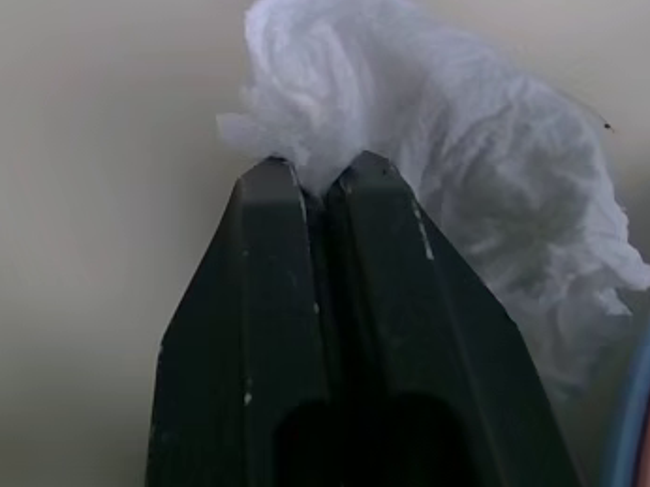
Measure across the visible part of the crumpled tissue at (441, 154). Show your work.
Physical size: about 5.8 cm
Edge pixels: (251, 5), (622, 296)
Size in pixels = sqrt((622 - 251)^2 + (296 - 5)^2) = 472 px
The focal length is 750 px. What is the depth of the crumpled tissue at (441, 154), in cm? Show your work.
Depth = focal length * physical size / size in pixels = 750 * 5.8 / 472 = 9.2 cm
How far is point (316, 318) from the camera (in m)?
0.06
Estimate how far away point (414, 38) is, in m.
0.10
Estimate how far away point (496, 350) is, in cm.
6.2
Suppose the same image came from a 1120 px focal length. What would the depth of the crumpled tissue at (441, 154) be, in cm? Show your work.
Depth = focal length * physical size / size in pixels = 1120 * 5.8 / 472 = 13.8 cm
